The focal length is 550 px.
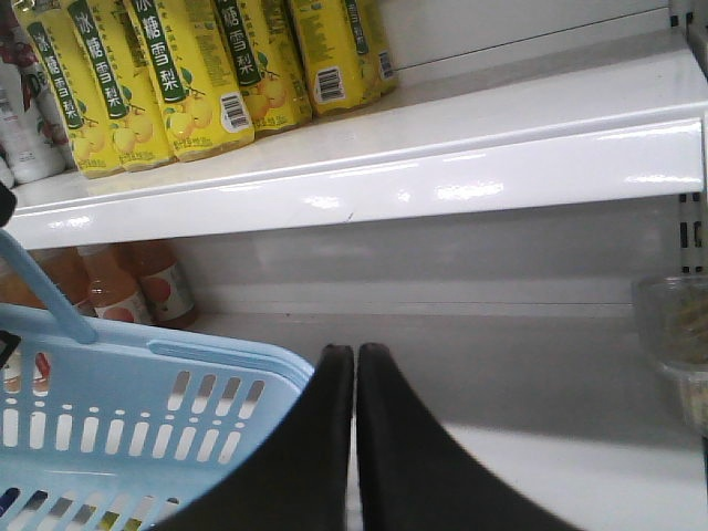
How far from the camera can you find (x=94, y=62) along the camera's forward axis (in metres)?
0.458

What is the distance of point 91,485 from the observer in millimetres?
382

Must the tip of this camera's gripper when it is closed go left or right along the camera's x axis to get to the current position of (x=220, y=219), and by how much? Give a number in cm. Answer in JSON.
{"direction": "left", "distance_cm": 8.1}

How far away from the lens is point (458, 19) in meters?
0.566

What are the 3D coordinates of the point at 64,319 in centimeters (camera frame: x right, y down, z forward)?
(-16.0, 3.9, 30.5)

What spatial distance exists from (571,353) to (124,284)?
614 mm

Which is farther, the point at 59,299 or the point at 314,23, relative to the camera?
the point at 314,23

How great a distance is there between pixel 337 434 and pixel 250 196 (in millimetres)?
253

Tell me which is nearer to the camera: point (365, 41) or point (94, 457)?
point (94, 457)

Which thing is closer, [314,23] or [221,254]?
[314,23]

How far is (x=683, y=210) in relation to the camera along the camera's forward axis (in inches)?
21.73

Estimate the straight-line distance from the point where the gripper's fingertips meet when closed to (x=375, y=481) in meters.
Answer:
0.047

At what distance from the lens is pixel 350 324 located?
0.779 m

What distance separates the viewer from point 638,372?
1.754 ft

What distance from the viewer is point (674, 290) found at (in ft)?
1.601

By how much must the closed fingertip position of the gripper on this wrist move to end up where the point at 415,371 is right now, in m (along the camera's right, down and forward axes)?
(0.073, 0.112, 0.515)

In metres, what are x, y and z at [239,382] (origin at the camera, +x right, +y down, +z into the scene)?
(-0.065, 0.076, 0.315)

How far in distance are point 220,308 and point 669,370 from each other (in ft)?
2.307

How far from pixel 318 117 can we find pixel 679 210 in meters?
0.375

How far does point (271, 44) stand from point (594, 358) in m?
0.444

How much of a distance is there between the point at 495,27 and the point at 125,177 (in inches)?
15.16

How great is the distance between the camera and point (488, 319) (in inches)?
27.41

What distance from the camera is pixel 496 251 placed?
66.2cm

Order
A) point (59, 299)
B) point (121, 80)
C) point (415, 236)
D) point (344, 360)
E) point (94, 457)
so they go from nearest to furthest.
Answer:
point (344, 360) < point (59, 299) < point (94, 457) < point (121, 80) < point (415, 236)

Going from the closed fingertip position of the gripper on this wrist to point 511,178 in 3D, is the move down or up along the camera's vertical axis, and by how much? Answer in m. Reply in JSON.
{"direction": "up", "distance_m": 0.062}

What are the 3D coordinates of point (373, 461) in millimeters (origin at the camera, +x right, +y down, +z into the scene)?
(3, 30, 77)

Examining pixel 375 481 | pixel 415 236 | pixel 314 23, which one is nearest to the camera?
pixel 375 481
